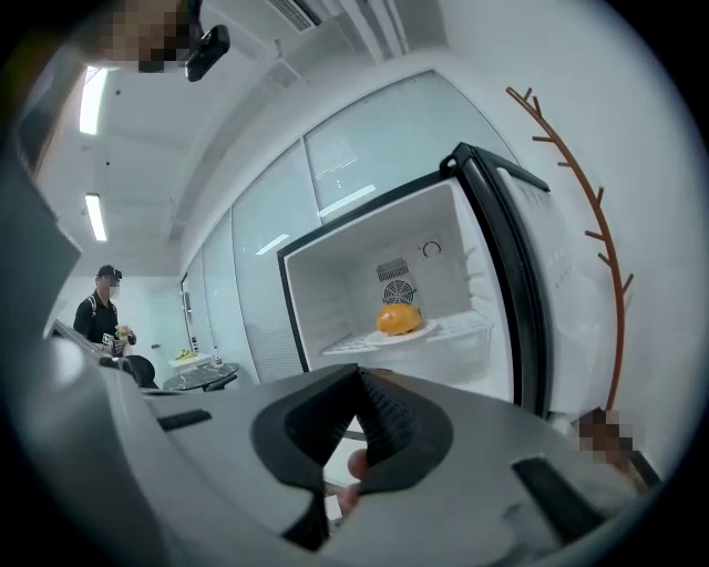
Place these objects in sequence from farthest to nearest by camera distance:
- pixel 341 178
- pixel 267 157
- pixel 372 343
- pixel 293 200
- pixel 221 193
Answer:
pixel 221 193
pixel 267 157
pixel 293 200
pixel 341 178
pixel 372 343

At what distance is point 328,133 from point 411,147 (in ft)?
2.096

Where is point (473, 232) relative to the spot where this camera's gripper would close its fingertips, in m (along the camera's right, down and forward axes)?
(0.177, -0.122, 0.099)

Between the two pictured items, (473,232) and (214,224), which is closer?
(473,232)

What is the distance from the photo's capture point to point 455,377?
14.06 inches

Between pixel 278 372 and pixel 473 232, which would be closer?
pixel 473 232

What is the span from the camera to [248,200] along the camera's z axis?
134.4 cm

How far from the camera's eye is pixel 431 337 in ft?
0.895

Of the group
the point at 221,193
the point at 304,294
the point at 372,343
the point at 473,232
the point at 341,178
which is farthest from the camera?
the point at 221,193

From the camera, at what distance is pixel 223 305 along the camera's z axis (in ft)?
5.129

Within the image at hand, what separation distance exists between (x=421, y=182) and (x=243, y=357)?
6.346 ft

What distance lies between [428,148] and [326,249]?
789mm

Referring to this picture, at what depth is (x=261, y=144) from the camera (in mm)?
1294

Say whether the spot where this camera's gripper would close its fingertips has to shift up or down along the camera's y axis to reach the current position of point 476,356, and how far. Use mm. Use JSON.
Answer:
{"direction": "down", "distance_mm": 145}

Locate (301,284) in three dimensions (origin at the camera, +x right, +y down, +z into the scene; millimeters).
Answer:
(-127, 9, 384)

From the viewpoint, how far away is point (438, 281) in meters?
0.407

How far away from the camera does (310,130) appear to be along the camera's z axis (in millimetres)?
1010

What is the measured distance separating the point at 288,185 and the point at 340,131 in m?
0.532

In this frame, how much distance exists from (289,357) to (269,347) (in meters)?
0.233

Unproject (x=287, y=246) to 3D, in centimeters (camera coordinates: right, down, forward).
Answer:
(-15.5, -7.7, 36.0)

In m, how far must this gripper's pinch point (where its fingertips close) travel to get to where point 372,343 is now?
0.230

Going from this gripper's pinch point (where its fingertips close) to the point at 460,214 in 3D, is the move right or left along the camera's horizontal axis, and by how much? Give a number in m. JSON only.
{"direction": "right", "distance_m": 0.173}

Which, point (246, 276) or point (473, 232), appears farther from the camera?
point (246, 276)

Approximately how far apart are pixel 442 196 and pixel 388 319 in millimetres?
244

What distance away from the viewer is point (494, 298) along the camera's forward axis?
0.637 feet

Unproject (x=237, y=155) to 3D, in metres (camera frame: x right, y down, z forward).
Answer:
(-1.481, -1.570, 1.539)

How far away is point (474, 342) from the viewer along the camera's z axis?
36.0 centimetres
